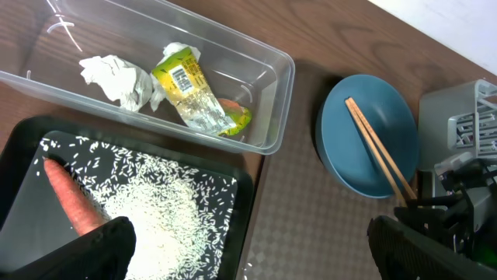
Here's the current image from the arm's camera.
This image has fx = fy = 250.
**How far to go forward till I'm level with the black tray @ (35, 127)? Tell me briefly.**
About 19.8 cm.

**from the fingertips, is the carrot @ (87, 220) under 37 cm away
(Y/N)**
Y

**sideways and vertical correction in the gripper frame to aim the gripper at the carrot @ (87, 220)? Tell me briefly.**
Go 18.3 cm left and 13.2 cm down.

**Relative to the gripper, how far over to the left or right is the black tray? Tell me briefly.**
About 25.3 cm left, I think.

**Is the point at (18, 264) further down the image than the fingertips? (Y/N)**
Y.

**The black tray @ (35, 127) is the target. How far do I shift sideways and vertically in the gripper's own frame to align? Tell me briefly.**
The gripper should go 25.3 cm left and 4.3 cm down.

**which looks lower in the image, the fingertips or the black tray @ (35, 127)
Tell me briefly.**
In the image, the fingertips appear lower than the black tray @ (35, 127).

